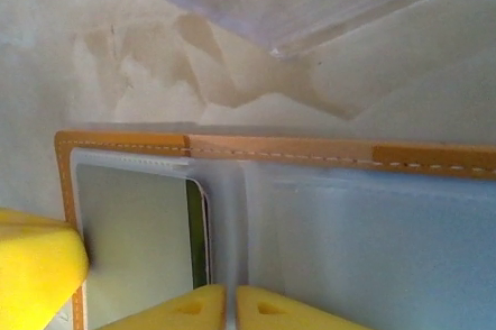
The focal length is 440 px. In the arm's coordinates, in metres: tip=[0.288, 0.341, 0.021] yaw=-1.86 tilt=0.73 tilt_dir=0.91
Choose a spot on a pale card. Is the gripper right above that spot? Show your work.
Pale card: at (134, 237)
Going straight down, the gripper lands at: (255, 291)
Gap right in the picture: about -0.038 m
Gap up in the picture: about 0.004 m
Picture right, in the arm's axes = (cos(yaw), sin(yaw)) = (cos(-1.86), sin(-1.86)) = (-0.285, -0.958)
Picture up, in the arm's axes = (-sin(yaw), cos(yaw)) = (0.958, -0.285)
Move = gap right * picture right + gap up * picture up = -0.038 * (-0.285, -0.958) + 0.004 * (0.958, -0.285) = (0.015, 0.035) m
Target = tip + move = (0.288, 0.341) + (0.015, 0.035) = (0.303, 0.376) m
Distance to move = sqrt(0.015^2 + 0.035^2) = 0.038 m
Lined up (within 0.02 m)? 0.038 >= 0.02, so no
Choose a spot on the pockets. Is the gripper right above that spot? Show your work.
Pockets: at (431, 259)
Going straight down, the gripper lands at: (255, 291)
Gap right in the picture: about 0.036 m
Gap up in the picture: about 0.020 m
Picture right, in the arm's axes = (cos(yaw), sin(yaw)) = (cos(-1.86), sin(-1.86)) = (-0.285, -0.958)
Picture up, in the arm's axes = (-sin(yaw), cos(yaw)) = (0.958, -0.285)
Move = gap right * picture right + gap up * picture up = 0.036 * (-0.285, -0.958) + 0.020 * (0.958, -0.285) = (0.009, -0.040) m
Target = tip + move = (0.288, 0.341) + (0.009, -0.040) = (0.297, 0.301) m
Distance to move = sqrt(0.009^2 + (-0.040)^2) = 0.041 m
Lined up (within 0.02 m)? 0.041 >= 0.02, so no
